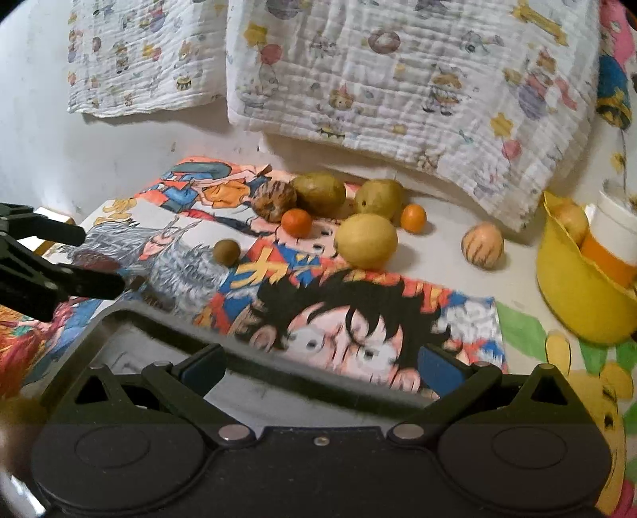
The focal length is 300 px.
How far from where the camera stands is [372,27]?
0.814 feet

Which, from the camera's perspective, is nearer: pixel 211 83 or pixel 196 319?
pixel 196 319

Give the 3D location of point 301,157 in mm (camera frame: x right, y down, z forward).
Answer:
(-30, -165, 397)

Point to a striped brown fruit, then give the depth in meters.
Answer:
(273, 200), 0.327 meters

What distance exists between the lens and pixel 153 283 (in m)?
0.26

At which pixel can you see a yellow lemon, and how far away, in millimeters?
[366, 240], 274 millimeters

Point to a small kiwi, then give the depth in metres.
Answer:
[226,252], 0.279 metres

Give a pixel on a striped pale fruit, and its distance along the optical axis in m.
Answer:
[481,246], 0.302 m

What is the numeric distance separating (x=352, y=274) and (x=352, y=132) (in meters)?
0.18

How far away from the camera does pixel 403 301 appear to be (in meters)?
0.27

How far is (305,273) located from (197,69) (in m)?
0.33

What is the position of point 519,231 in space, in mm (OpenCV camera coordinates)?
(269, -59, 338)

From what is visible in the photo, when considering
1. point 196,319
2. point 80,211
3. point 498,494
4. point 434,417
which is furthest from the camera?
point 80,211

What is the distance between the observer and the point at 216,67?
0.33m

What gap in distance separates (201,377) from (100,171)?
0.76m

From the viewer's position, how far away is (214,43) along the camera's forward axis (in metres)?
0.30

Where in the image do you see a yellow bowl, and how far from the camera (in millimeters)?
[573, 295], 226 millimeters

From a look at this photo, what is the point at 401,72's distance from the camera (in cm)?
27.6

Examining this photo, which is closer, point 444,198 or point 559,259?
point 559,259

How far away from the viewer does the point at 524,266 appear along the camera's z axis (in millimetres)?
332

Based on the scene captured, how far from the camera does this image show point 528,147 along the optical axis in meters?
0.26

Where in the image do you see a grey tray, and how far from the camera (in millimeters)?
(246, 370), 202 millimeters

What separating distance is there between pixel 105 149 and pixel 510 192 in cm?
79.5
